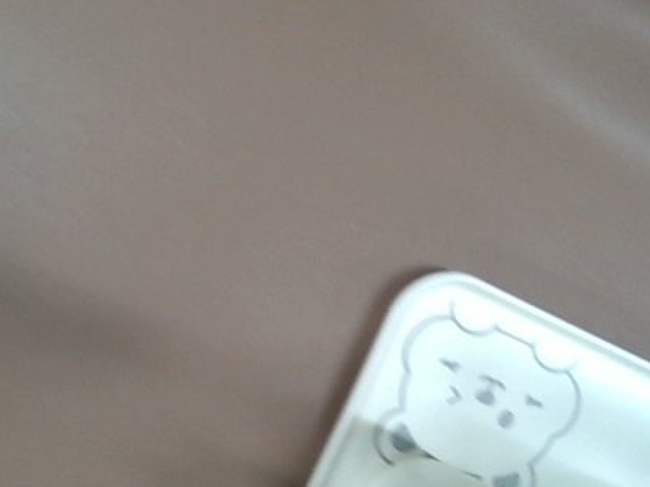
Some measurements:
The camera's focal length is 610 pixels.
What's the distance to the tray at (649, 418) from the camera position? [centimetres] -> 33.5 centimetres.
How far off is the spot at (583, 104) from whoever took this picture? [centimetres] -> 33.5 centimetres.
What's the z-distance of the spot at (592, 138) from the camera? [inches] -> 13.2 inches.
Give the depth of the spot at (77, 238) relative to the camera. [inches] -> 11.0 inches.
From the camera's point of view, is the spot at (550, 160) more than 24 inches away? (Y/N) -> N.
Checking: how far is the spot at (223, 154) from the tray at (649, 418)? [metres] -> 0.264 metres.
